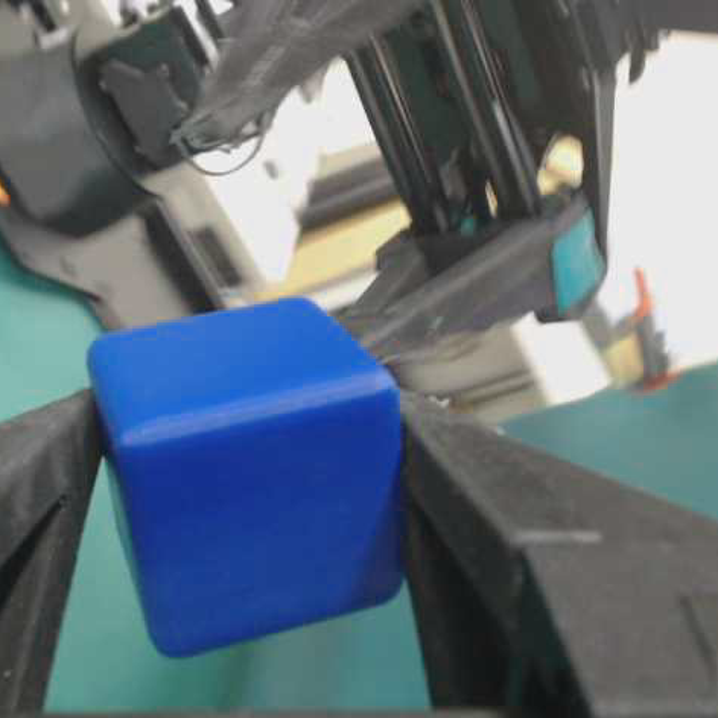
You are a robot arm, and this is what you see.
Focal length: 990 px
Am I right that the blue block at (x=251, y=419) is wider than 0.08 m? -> No.
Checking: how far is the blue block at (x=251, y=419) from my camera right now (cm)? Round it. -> 13
